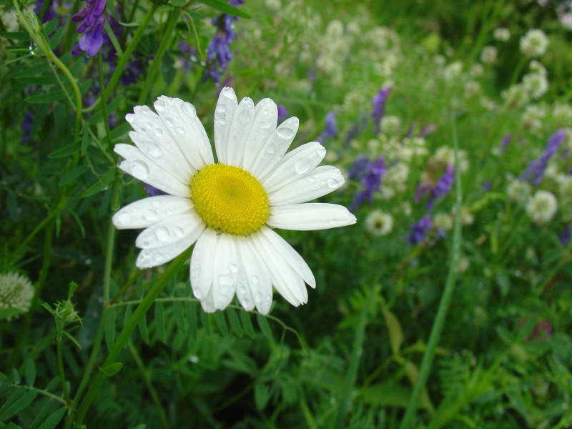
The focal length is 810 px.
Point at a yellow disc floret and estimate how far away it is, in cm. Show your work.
Pixel: (229, 199)
Opposite edges: (193, 176), (264, 222)
Size in the image = sqrt((264 - 193)^2 + (222 - 176)^2) = 85 px
Actual size ≈ 1.7 cm
Depth = focal length * actual size / size in the image = 810 * 1.7 / 85 = 16.2 cm
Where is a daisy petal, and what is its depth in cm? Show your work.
Pixel: (309, 217)
Opposite edges: (268, 217), (354, 216)
Size in the image = sqrt((354 - 268)^2 + (217 - 216)^2) = 86 px
Actual size ≈ 1.8 cm
Depth = focal length * actual size / size in the image = 810 * 1.8 / 86 = 17.0 cm
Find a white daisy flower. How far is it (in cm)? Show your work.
Pixel: (229, 197)
Opposite edges: (134, 107), (314, 281)
Size in the image = sqrt((314 - 134)^2 + (281 - 107)^2) = 250 px
Actual size ≈ 4.9 cm
Depth = focal length * actual size / size in the image = 810 * 4.9 / 250 = 15.9 cm
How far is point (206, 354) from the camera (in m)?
0.247
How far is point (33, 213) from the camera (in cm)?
22.9
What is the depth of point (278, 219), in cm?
16.7
